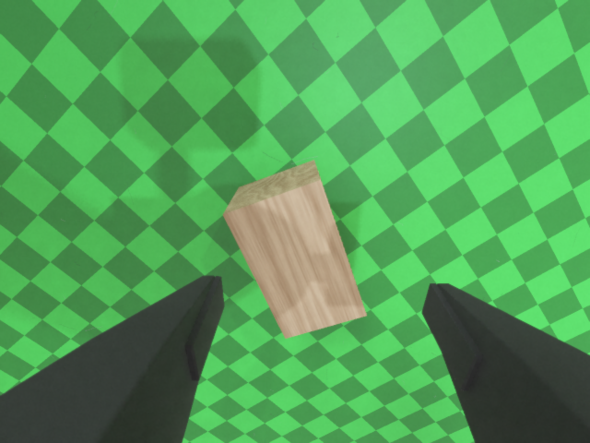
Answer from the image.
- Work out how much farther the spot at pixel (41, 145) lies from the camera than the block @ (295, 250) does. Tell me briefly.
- About 2.4 cm further away.
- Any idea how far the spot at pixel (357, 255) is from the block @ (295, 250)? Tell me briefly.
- approx 7.2 cm
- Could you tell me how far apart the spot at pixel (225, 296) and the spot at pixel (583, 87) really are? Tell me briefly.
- Around 26.3 cm.
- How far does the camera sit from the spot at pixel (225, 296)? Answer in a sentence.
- It's about 22.4 cm away.
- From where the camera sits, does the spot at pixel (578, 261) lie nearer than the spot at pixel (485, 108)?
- no
